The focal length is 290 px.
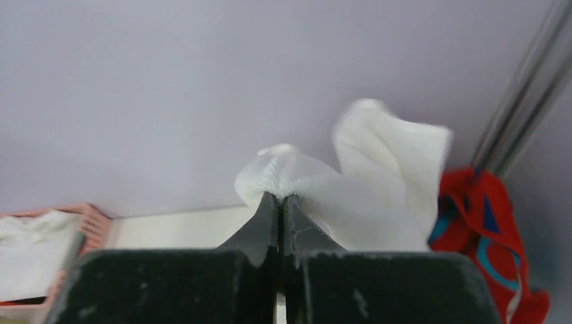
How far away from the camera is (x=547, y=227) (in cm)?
35.8

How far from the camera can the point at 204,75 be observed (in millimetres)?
343

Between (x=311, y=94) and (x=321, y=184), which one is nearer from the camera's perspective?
(x=321, y=184)

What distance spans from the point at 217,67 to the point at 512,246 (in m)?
0.442

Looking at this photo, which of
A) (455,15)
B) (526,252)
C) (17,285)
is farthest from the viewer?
(17,285)

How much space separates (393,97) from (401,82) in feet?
0.082

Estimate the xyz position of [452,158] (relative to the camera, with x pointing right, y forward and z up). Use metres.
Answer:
(0.277, 0.478, 0.008)

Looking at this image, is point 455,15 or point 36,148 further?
point 36,148

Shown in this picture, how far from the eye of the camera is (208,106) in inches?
15.07

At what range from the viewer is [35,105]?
0.391m

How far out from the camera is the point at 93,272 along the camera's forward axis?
33 mm

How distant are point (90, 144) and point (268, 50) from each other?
1.115 feet

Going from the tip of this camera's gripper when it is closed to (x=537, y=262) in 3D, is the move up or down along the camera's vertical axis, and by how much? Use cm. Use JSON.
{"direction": "down", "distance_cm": 11.7}

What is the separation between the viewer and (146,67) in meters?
0.336

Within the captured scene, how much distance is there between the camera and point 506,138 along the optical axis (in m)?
0.400

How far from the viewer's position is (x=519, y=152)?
1.273ft

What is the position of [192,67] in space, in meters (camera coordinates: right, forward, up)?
(-0.106, 0.335, 0.110)

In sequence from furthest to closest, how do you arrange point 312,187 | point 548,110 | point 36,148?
point 36,148, point 548,110, point 312,187

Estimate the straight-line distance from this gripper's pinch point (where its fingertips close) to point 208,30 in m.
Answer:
0.227

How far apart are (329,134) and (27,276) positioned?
0.683m

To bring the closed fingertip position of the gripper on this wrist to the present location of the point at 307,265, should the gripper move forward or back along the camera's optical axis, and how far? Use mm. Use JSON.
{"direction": "back", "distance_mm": 116}

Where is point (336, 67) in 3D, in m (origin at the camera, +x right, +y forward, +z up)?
(0.059, 0.328, 0.107)

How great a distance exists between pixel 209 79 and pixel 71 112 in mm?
212

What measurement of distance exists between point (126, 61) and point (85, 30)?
0.046 metres

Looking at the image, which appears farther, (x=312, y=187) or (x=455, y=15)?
(x=455, y=15)

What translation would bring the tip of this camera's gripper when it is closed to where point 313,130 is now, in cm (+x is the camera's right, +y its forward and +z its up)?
(4.3, 27.0, 6.3)

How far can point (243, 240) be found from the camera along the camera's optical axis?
84 mm
